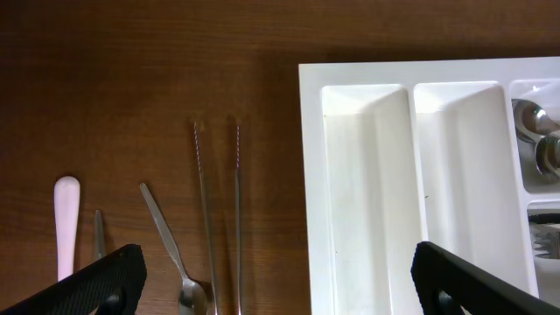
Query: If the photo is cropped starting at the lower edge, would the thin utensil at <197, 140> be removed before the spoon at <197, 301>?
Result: no
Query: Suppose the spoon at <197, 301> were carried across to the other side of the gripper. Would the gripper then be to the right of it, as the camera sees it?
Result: no
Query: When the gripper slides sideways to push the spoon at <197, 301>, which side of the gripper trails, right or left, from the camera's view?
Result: right
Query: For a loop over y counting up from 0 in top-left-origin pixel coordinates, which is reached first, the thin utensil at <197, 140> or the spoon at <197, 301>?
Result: the thin utensil
